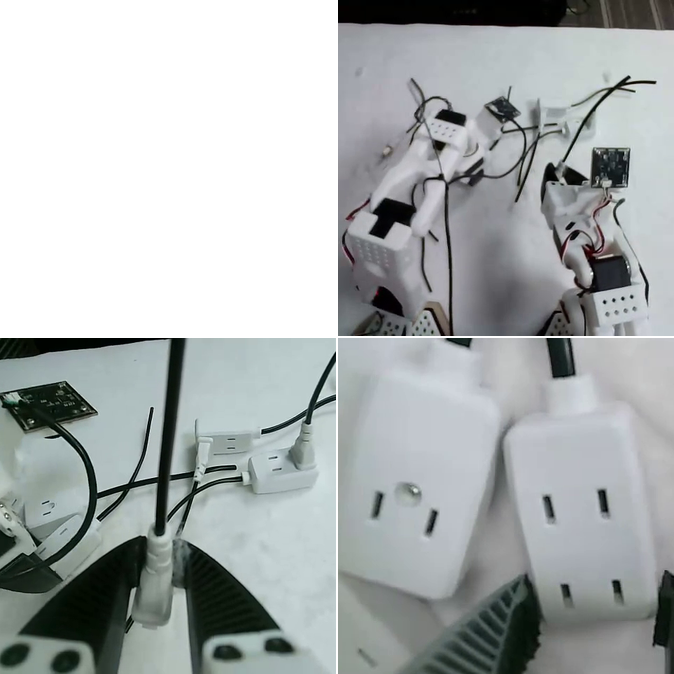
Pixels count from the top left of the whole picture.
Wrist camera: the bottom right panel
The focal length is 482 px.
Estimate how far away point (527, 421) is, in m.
0.105
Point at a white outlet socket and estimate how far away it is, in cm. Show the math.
Pixel: (580, 514)
Edges: (559, 380), (599, 619)
Span in pixels = √((599 − 559)² + (619 − 380)²) = 242 px
Real span ≈ 5.8 cm
Depth = focal length × real span / span in pixels = 482 × 5.8 / 242 = 11.6 cm
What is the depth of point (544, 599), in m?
0.117
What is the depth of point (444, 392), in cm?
9.8
